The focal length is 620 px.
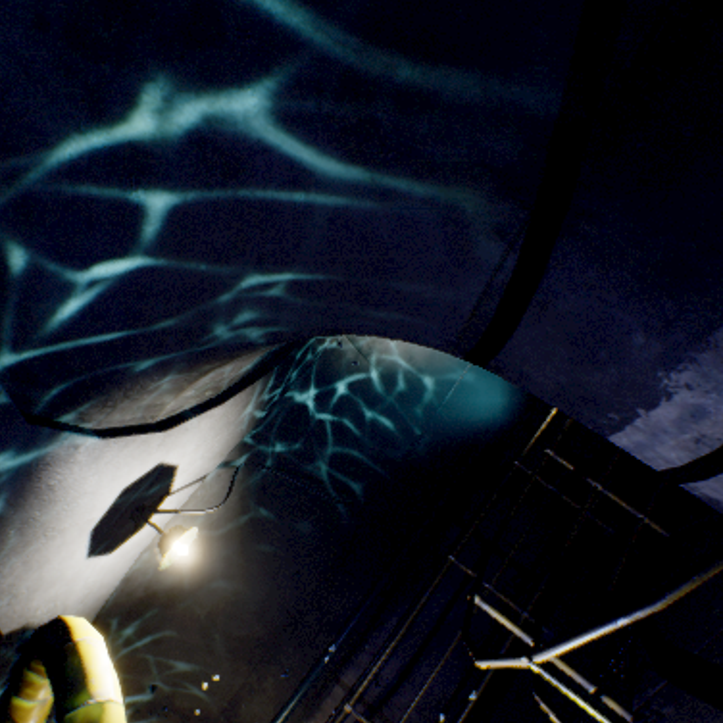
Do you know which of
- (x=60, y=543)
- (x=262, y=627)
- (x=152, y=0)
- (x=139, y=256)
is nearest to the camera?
(x=152, y=0)

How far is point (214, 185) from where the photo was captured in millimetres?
2633

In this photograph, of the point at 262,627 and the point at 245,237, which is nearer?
the point at 245,237

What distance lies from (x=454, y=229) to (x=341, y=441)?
5442 mm

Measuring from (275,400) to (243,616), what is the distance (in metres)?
2.75

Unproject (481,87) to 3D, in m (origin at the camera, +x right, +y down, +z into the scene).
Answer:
(0.45, -1.04, 2.51)

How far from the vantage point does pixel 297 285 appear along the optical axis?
3.22m

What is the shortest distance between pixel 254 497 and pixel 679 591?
597 cm

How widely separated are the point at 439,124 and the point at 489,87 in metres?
0.22

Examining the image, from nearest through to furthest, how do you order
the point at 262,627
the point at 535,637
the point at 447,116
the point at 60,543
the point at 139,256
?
the point at 447,116
the point at 139,256
the point at 535,637
the point at 60,543
the point at 262,627

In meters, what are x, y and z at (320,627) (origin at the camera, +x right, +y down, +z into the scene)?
(-0.52, 3.30, 7.27)

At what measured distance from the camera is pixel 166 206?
2.65 meters

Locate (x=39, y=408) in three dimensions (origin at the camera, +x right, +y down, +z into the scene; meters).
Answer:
(-1.79, 0.27, 3.32)

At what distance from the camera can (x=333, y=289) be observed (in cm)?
325

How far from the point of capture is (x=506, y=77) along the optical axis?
2498mm

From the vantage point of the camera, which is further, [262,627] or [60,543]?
[262,627]

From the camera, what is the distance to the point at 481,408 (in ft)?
28.8

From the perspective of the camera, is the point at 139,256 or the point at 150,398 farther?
the point at 150,398

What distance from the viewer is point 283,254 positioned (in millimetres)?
3005

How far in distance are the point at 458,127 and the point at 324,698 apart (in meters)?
6.87

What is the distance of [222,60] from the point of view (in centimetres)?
230

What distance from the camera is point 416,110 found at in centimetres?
254

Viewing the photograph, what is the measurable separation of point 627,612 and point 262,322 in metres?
2.45
